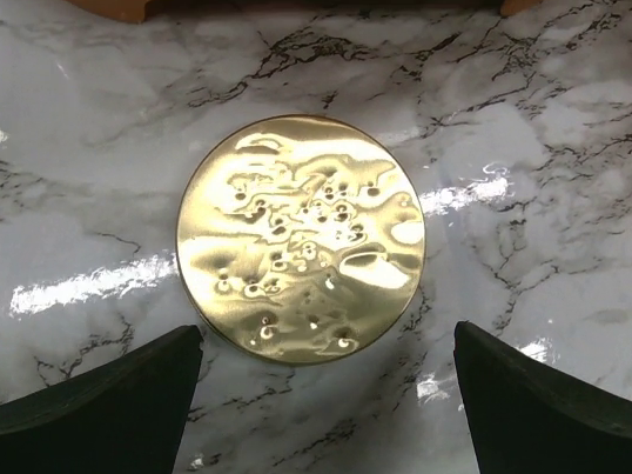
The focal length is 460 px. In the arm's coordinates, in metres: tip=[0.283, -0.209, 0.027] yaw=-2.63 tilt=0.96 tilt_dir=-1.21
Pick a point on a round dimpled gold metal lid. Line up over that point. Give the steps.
Round dimpled gold metal lid: at (300, 233)
Spot straight below the gripper: (322, 334)
Error right in the image ≈ -0.008 m
Error up in the image ≈ 0.033 m
Image right, in the arm's axes = (cos(yaw), sin(yaw)) = (cos(-2.63), sin(-2.63)) = (-0.872, -0.490)
Image up, in the arm's axes = (-sin(yaw), cos(yaw)) = (0.490, -0.872)
Move = error right × image right + error up × image up = -0.008 × (-0.872, -0.490) + 0.033 × (0.490, -0.872) = (0.023, -0.025) m
New position = tip + move = (0.283, -0.209) + (0.023, -0.025) = (0.306, -0.234) m
Length of the move = √(0.023² + (-0.025)²) = 0.034 m
Lined up to begin with (within 0.02 m)? 0.034 ≥ 0.02, so no
